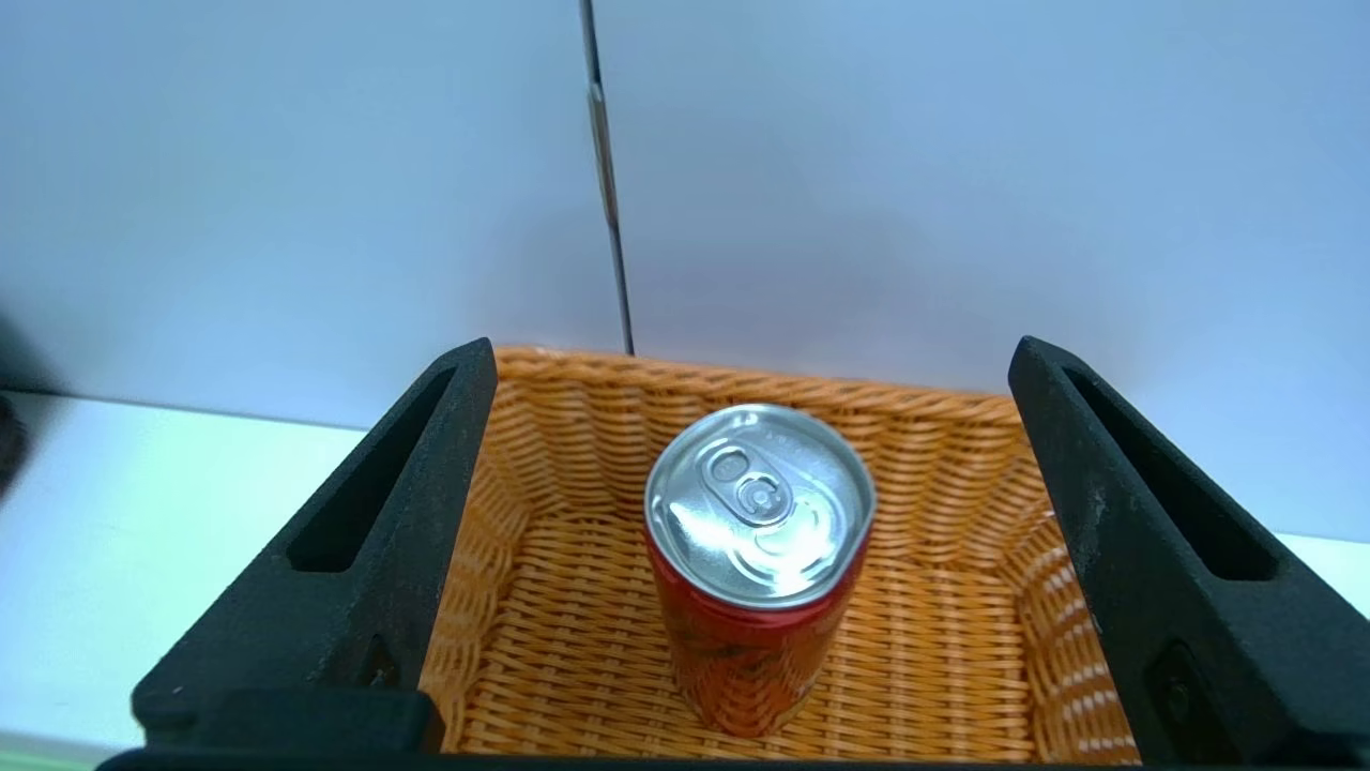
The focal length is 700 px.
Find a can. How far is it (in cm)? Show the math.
Position in the image: (758, 501)
Edges: (646, 531), (848, 601)
Apparent span = √((848 − 646)² + (601 − 531)²) = 214 px
Physical span ≈ 5.0 cm
Distance = focal length × physical span / apparent span = 700 × 5.0 / 214 = 16.4 cm
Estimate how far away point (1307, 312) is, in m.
0.231
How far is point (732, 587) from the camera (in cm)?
15.8
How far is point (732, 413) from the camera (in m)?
0.183
